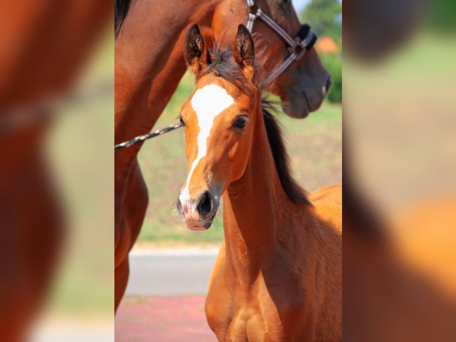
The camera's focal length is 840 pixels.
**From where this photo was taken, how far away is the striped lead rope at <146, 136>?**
225.3cm

